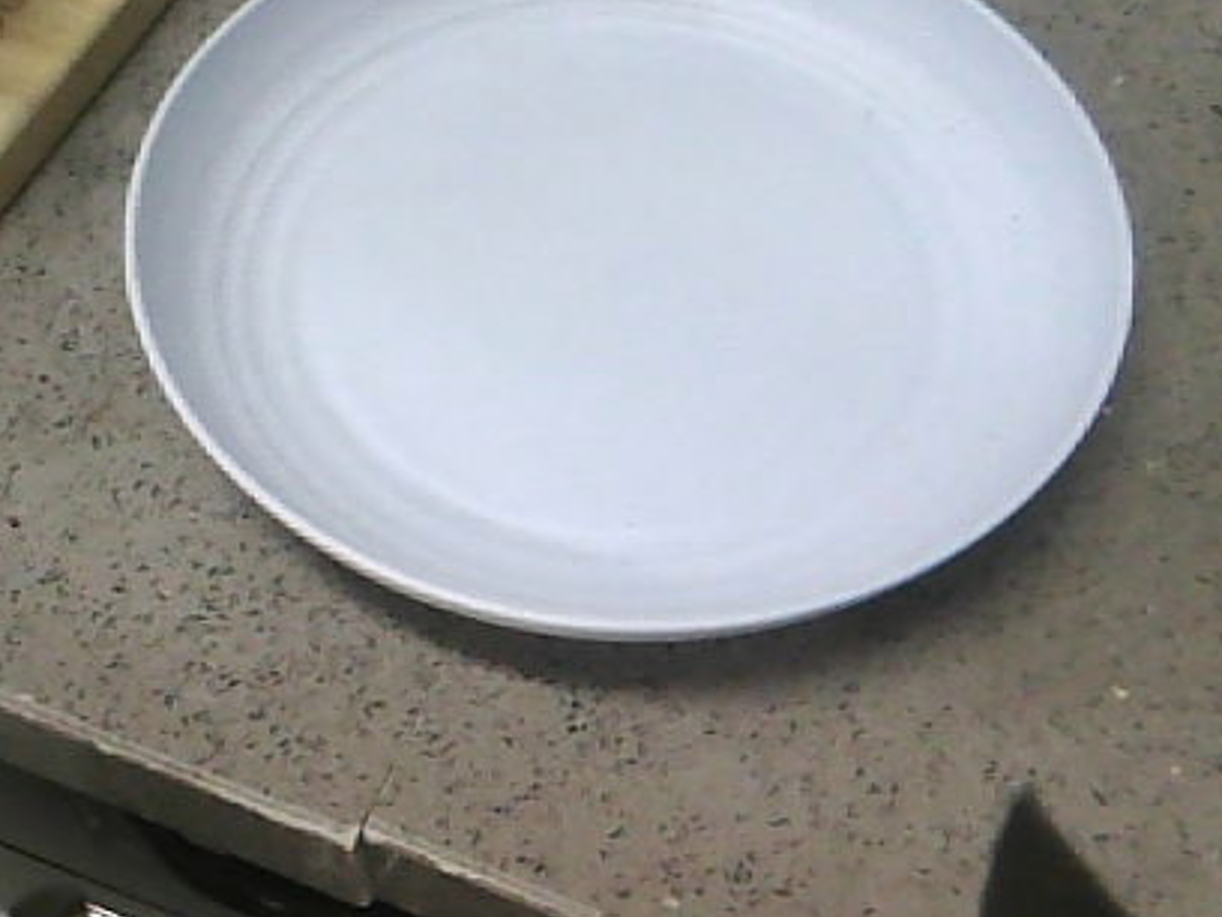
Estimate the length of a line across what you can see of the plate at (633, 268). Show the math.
True size ~ 22.2 cm
Edges: (130, 266), (1130, 266)
Size in pixels = 1130 - 130 = 1000 px
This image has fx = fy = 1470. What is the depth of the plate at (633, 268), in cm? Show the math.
Distance from the camera = focal length * true size / size in pixels = 1470 * 22.2 / 1000 = 32.6 cm
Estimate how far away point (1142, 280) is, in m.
0.37
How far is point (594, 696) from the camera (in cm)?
30.9
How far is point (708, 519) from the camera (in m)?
0.32
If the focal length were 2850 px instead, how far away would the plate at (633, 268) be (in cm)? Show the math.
Distance from the camera = focal length * true size / size in pixels = 2850 * 22.2 / 1000 = 63.3 cm
